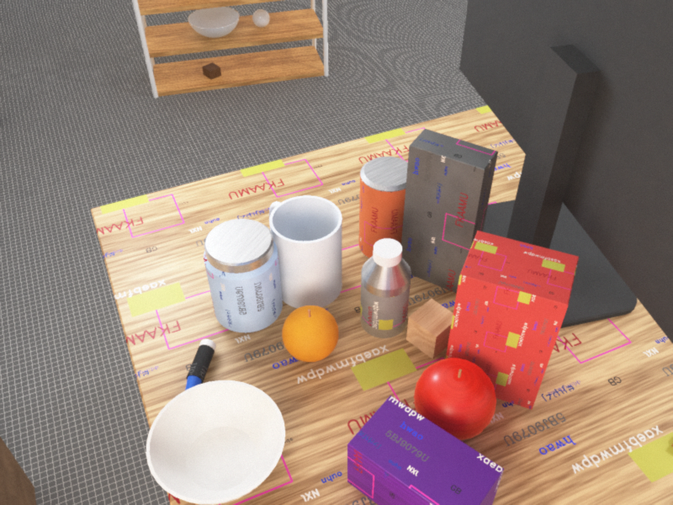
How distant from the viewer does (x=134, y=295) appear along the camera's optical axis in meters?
0.808

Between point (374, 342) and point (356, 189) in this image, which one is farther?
point (356, 189)

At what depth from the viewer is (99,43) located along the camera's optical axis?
2.616m

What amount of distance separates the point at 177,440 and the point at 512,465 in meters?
0.325

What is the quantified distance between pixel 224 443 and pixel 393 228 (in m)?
0.315

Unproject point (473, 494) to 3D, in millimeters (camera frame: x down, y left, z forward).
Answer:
(199, -113, 549)

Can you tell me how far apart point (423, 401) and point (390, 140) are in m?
0.514

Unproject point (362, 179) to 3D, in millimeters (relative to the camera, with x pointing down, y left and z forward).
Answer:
(-85, -31, 776)

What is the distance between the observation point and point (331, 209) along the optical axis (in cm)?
76.6

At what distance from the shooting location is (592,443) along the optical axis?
2.161ft

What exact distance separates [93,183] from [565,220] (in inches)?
59.11

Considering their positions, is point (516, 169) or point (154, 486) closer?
point (516, 169)

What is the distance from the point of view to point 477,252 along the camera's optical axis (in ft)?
2.044

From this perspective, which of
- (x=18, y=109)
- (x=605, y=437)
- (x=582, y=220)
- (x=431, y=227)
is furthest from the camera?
(x=18, y=109)

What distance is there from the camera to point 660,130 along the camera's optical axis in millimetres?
566

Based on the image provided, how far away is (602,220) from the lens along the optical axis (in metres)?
0.674

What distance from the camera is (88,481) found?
4.238ft
